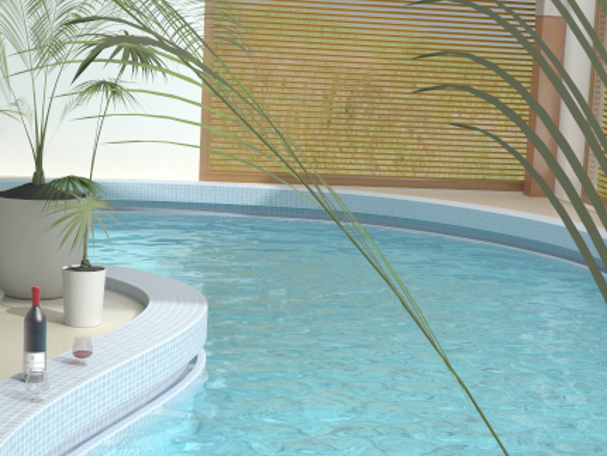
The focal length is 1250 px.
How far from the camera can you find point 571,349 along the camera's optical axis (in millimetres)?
8277

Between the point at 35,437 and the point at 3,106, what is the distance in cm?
971

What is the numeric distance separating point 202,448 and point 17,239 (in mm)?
2388

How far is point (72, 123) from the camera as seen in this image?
14579 millimetres

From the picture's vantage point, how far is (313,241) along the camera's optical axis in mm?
12515

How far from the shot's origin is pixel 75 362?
6122mm

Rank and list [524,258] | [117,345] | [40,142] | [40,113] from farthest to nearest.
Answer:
[40,113], [524,258], [40,142], [117,345]

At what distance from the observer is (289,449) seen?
235 inches

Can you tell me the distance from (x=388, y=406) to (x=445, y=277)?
13.5 feet

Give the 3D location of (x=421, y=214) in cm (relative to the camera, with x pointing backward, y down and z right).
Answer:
(-1347, -14, 128)

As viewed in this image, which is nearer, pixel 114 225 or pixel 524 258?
pixel 524 258

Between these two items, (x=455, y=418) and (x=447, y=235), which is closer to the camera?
(x=455, y=418)

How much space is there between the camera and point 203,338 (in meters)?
7.39

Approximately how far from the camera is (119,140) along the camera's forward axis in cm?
1468

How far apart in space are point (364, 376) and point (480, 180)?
27.8ft

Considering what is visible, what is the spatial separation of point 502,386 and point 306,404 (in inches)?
49.8

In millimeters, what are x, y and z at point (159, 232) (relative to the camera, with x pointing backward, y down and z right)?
(-12622, 50, -1432)

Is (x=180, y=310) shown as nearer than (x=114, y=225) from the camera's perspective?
Yes

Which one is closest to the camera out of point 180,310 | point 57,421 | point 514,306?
point 57,421

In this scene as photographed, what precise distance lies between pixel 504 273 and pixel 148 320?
15.8 feet

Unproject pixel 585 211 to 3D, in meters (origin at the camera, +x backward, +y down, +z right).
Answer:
(-1.09, -0.01, 0.25)

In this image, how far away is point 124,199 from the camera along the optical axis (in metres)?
14.0

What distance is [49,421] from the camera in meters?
5.43
